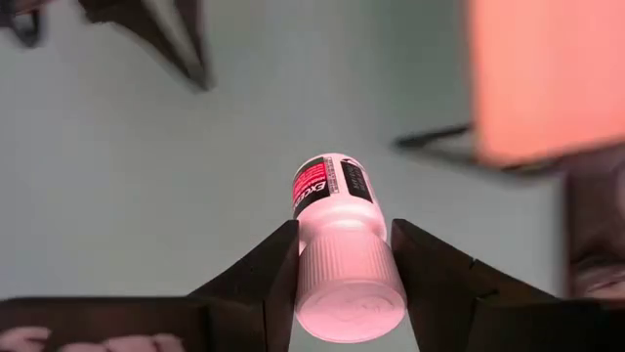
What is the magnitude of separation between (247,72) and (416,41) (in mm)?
171

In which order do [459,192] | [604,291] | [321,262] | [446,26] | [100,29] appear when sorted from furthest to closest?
[604,291] → [459,192] → [446,26] → [100,29] → [321,262]

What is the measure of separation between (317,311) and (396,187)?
0.891ft

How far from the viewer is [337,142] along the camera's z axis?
321mm

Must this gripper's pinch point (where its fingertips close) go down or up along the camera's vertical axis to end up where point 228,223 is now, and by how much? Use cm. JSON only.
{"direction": "down", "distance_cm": 2.8}

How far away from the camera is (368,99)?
0.32 metres

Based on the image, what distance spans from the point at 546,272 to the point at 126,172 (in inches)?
19.17

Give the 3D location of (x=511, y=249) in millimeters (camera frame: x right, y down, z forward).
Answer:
(235, 86, 372)

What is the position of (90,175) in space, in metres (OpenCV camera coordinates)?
(-0.209, -0.001, 0.291)

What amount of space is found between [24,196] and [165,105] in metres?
0.15

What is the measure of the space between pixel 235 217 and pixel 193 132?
0.09m

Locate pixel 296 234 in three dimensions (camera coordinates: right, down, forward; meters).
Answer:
(-0.005, 0.017, 0.092)

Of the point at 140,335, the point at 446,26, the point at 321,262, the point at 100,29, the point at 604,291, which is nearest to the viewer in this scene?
the point at 140,335

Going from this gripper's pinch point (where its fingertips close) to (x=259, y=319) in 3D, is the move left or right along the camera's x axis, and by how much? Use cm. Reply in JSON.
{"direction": "left", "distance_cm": 2.0}

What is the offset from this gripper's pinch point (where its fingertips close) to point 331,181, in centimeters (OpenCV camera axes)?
(-0.4, -1.7, 0.3)

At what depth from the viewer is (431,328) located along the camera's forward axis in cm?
7.6

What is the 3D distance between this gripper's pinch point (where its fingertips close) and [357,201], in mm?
13

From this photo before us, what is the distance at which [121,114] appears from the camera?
11.30 inches

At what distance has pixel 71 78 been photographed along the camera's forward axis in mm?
276

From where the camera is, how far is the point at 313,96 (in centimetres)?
31.0

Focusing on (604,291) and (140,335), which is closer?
(140,335)

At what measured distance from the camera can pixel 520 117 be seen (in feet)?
0.60

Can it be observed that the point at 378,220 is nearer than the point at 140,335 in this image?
No

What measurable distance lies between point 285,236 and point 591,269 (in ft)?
1.54

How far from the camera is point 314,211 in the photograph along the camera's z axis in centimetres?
10.2

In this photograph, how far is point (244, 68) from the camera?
0.972 ft

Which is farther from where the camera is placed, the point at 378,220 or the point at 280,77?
the point at 280,77
